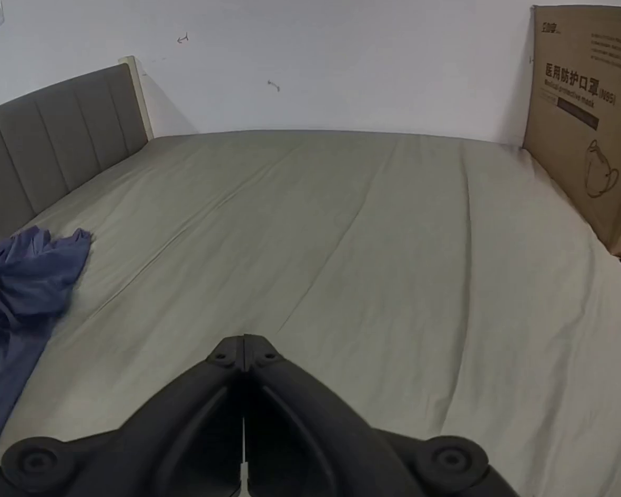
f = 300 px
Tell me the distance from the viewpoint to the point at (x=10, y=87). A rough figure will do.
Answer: 100 centimetres.
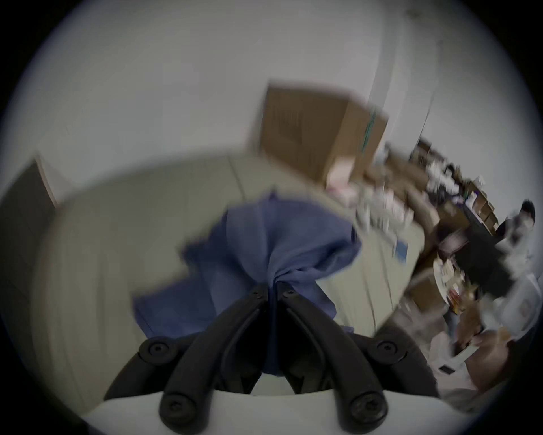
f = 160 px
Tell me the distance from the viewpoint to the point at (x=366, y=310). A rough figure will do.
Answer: 33 centimetres.
